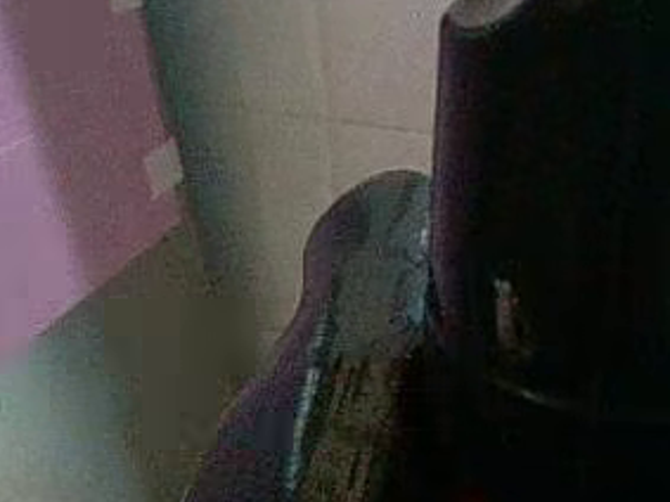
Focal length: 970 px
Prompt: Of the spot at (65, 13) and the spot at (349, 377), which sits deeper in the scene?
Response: It's the spot at (65, 13).

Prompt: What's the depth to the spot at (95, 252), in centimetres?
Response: About 70.5 centimeters.

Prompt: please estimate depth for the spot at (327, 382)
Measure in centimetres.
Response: It's roughly 6.3 centimeters from the lens.

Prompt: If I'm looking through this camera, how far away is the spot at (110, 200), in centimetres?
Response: Approximately 71.0 centimeters.

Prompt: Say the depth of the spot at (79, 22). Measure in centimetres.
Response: 65.9 centimeters.

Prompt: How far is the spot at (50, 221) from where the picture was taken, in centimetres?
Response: Roughly 66.3 centimeters from the viewpoint.

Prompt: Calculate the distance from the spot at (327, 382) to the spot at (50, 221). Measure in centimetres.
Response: It comes to 62.7 centimeters.

